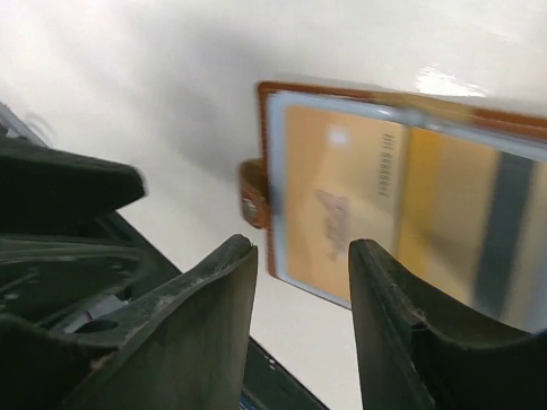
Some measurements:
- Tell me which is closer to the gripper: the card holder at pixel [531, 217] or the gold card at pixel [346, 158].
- The gold card
